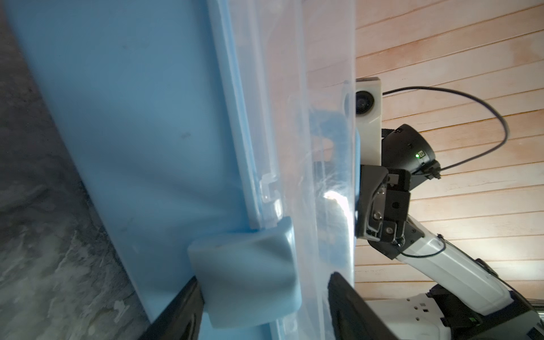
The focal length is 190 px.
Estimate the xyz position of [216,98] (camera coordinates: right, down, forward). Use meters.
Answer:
(-0.018, -0.025, 0.067)

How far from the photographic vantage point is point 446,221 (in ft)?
2.066

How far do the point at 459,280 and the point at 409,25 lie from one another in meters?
0.608

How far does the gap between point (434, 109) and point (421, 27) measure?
0.714 feet

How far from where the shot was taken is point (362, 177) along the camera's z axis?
0.164 meters

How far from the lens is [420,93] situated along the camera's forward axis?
1.870 feet

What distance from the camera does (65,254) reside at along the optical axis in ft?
0.382

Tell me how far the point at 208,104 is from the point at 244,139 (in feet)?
0.055

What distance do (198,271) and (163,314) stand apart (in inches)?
0.66

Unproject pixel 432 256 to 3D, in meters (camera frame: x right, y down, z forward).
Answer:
(0.247, 0.113, 0.283)

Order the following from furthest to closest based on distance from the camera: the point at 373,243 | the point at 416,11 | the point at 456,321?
the point at 416,11, the point at 456,321, the point at 373,243

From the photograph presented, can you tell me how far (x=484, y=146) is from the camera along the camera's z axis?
22.34 inches

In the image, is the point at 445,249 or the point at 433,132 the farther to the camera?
the point at 433,132

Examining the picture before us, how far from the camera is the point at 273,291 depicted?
0.275 ft

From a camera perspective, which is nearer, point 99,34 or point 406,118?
point 99,34

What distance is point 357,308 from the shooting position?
0.225ft

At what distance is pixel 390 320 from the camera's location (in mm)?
357
